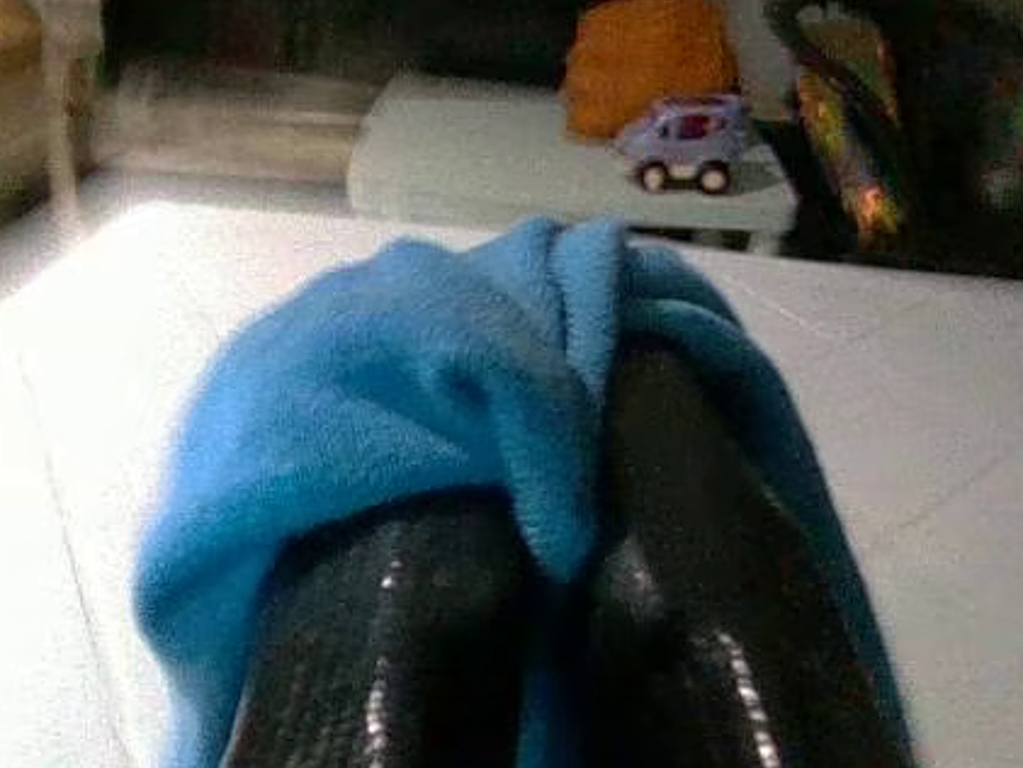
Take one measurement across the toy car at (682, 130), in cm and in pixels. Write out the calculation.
True span ≈ 11.6 cm
Endpoints: (682, 98), (682, 178)
Span in the image = 178 - 98 = 80 px
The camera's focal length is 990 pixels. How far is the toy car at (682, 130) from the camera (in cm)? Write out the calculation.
Depth = focal length × true span / span in the image = 990 × 11.6 / 80 = 143.6 cm
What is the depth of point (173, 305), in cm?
59.0
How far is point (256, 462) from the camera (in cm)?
6.7
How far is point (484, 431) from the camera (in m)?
0.067
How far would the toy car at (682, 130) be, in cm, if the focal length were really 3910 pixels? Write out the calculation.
Depth = focal length × true span / span in the image = 3910 × 11.6 / 80 = 567.0 cm
